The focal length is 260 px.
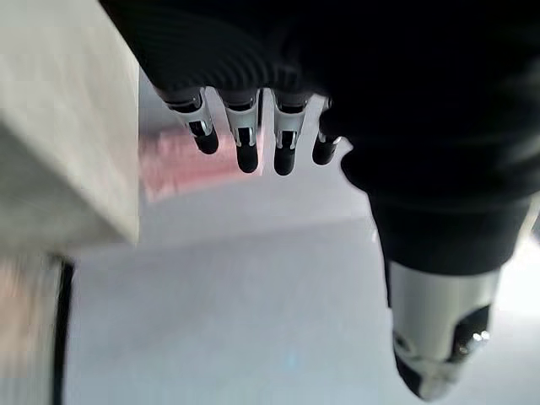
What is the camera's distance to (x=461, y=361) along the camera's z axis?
0.332ft

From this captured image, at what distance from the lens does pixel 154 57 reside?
67mm

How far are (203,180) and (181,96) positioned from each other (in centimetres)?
74.5

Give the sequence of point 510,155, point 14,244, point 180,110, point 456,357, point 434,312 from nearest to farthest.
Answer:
point 510,155, point 434,312, point 456,357, point 180,110, point 14,244

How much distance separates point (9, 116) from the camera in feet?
0.46

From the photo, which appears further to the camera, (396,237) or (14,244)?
(14,244)

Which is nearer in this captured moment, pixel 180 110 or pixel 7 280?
pixel 180 110

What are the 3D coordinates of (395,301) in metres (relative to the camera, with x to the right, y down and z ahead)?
(0.044, 0.030, 0.097)

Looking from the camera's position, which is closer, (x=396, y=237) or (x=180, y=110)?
(x=396, y=237)

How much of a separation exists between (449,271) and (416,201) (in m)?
0.02

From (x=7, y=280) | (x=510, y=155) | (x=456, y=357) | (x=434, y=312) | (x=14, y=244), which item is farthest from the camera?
(x=7, y=280)

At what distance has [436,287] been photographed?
7.1 cm

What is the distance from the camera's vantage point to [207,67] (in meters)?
0.07

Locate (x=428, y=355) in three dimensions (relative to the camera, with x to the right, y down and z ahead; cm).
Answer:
(6.1, 5.4, 10.6)

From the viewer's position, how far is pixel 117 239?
0.29 meters

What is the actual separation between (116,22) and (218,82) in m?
0.03

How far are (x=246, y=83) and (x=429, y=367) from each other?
12.6cm

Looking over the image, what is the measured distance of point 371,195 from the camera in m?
0.07

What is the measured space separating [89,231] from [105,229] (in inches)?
0.56

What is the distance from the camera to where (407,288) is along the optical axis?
81mm

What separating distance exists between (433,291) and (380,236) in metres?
0.02

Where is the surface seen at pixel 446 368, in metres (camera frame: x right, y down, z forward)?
(0.068, 0.059, 0.105)

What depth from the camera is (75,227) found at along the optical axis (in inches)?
10.01
